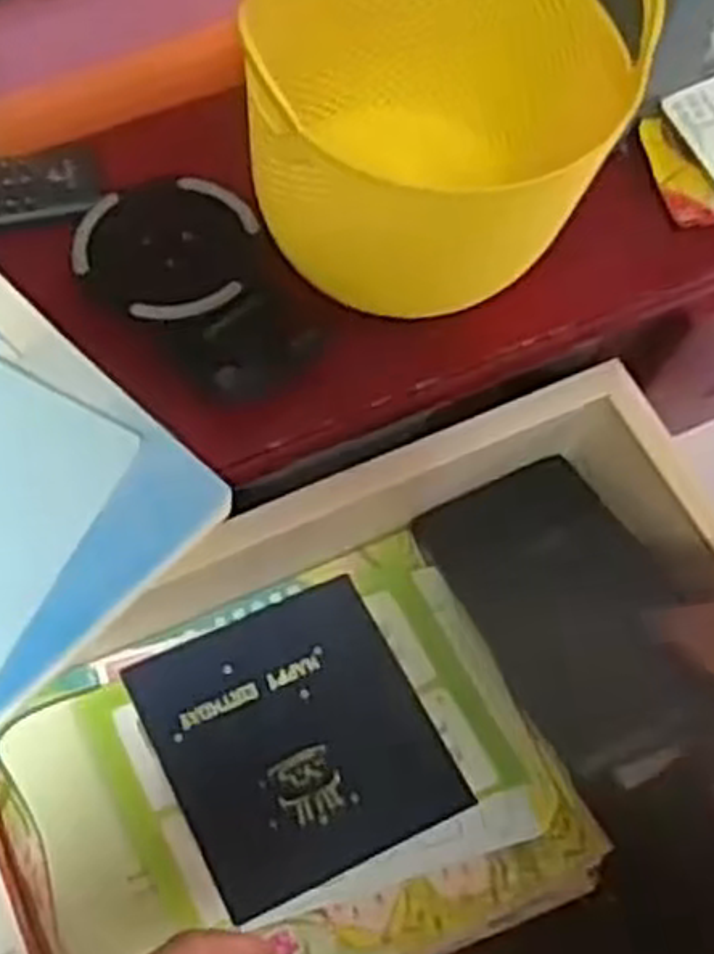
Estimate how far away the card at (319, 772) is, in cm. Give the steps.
Opposite edges: (235, 620), (357, 867)
True size ≈ 15.4 cm
Size in the image = sqrt((357 - 235)^2 + (867 - 620)^2) = 275 px
Focal length ≈ 1140 px
Distance = focal length * true size / size in the image = 1140 * 15.4 / 275 = 63.8 cm
